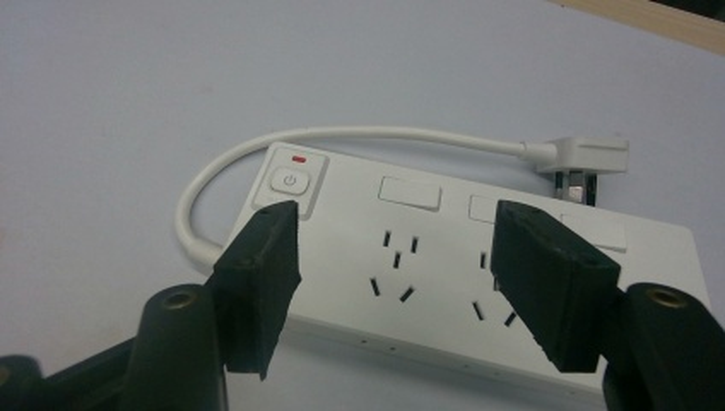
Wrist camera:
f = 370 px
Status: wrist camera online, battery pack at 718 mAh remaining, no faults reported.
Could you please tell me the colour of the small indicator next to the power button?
Red

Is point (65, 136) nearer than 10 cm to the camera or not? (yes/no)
No

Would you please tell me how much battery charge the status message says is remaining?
718 mAh

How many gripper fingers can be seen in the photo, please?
Two fingers

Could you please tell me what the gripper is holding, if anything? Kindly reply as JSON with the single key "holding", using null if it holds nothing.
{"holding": null}

